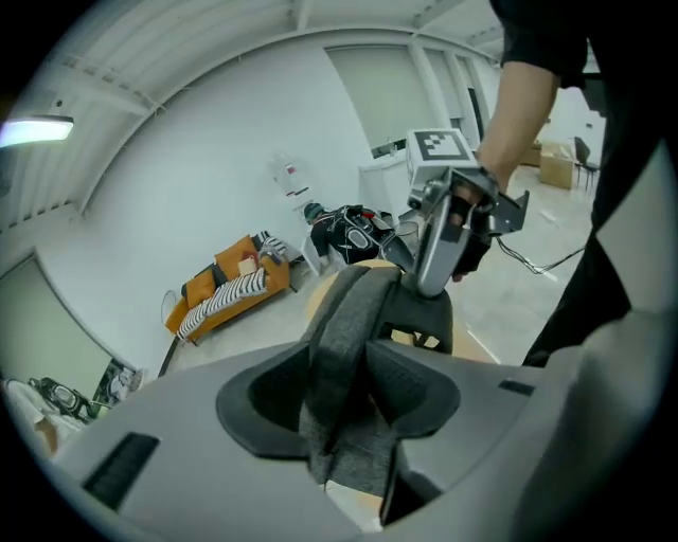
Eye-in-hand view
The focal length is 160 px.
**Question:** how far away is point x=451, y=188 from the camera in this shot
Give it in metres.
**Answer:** About 0.12 m.

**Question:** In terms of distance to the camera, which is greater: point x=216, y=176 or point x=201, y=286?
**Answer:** Point x=201, y=286.

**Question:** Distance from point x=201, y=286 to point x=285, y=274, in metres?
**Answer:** About 1.12 m.

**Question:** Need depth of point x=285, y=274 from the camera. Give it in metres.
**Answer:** About 1.54 m.

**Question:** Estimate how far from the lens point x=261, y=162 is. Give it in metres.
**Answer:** About 1.45 m.

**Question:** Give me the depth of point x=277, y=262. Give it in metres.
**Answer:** About 1.44 m.

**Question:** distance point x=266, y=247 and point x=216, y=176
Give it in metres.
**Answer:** About 1.02 m.

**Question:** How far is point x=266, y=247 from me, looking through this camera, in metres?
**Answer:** About 1.46 m.

